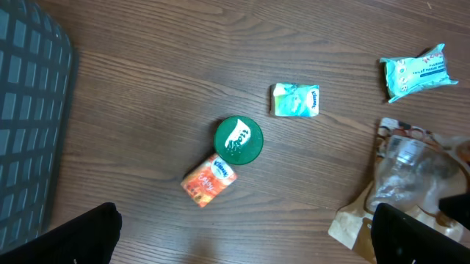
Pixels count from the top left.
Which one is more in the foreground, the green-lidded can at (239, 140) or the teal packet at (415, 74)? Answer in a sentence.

Between the green-lidded can at (239, 140) and the teal packet at (415, 74), the one that comes first in depth is the green-lidded can.

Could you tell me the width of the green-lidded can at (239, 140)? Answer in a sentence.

For the green-lidded can at (239, 140), the width is 63 mm.

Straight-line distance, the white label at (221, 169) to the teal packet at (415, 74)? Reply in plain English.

Straight-line distance, the white label at (221, 169) to the teal packet at (415, 74): 354 mm.

